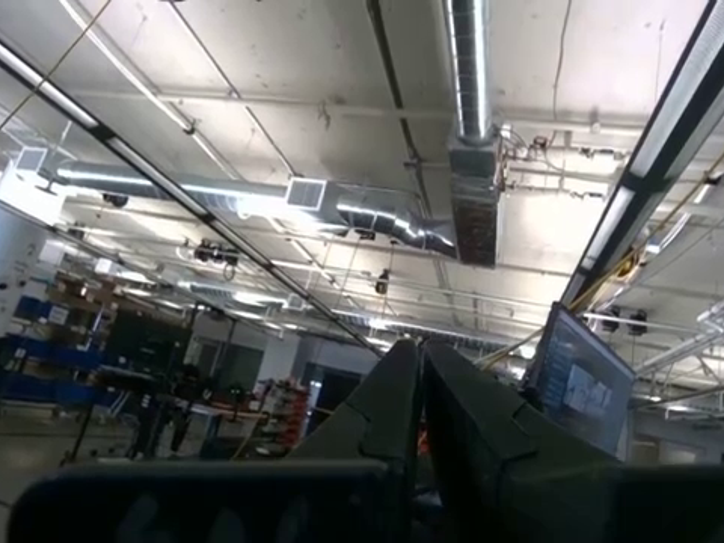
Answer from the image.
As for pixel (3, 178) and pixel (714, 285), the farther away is pixel (3, 178).
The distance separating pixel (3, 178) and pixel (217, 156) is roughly 7.5 feet.
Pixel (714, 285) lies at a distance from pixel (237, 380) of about 14.2 feet.
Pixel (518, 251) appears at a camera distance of 13.4 feet.
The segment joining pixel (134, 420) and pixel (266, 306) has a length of 5.5 feet.
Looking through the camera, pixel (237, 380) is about 16.3 feet away.
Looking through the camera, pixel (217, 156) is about 13.0 feet away.
